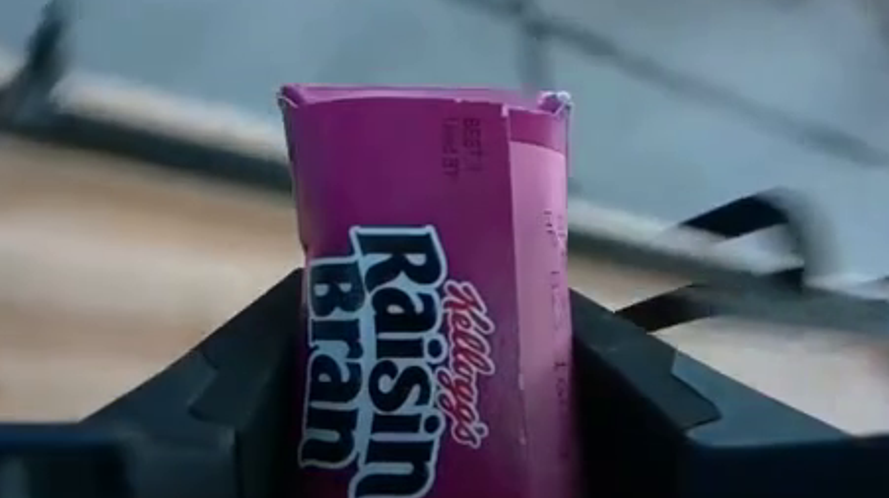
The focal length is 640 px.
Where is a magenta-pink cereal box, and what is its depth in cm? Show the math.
Position in the image: (426, 321)
Opposite edges: (309, 314), (569, 308)
Span in pixels = sqrt((569 - 309)^2 + (314 - 308)^2) = 260 px
True span: about 3.1 cm
Depth = focal length * true span / span in pixels = 640 * 3.1 / 260 = 7.6 cm
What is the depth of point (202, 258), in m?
0.324
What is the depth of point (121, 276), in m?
0.301
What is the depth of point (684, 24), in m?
2.855
